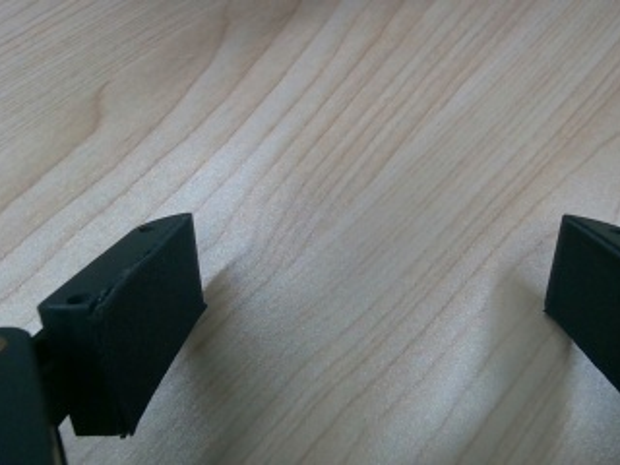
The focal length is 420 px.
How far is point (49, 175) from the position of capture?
0.122 m

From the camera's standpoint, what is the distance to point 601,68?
128 mm

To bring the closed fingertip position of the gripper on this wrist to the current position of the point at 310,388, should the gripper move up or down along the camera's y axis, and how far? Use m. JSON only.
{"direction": "down", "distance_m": 0.027}

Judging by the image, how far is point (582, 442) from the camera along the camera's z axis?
0.084m

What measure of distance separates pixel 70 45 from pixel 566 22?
16.9 cm

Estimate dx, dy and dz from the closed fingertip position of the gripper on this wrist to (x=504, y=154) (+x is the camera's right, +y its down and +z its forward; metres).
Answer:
(0.038, -0.030, 0.004)

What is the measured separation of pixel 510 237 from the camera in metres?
0.105

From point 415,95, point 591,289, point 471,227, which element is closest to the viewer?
point 591,289

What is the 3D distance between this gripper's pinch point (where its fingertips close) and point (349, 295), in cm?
1.6

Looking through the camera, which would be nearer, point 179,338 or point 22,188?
point 179,338

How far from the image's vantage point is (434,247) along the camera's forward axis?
0.105 metres

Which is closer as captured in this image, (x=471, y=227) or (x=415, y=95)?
(x=471, y=227)

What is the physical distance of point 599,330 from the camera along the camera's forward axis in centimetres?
6.8

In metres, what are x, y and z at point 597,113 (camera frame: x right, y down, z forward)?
(0.087, -0.036, 0.121)

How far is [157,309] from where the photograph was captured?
3.12 inches

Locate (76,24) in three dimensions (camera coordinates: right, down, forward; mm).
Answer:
(-80, -71, 150)

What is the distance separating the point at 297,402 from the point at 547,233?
0.075 meters

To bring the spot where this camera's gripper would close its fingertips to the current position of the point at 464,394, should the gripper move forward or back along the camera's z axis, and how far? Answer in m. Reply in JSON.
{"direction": "back", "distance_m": 0.023}

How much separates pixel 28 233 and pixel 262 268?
63 mm

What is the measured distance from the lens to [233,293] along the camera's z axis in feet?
0.340

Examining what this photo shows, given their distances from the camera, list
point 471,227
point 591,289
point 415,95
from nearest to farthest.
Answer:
1. point 591,289
2. point 471,227
3. point 415,95

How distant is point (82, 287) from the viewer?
0.068m

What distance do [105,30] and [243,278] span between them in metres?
0.105

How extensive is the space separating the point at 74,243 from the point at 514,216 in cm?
11.5

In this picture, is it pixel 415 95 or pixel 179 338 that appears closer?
pixel 179 338

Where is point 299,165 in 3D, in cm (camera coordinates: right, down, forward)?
(-0.3, -1.9, 11.9)

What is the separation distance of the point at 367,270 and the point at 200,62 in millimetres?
88
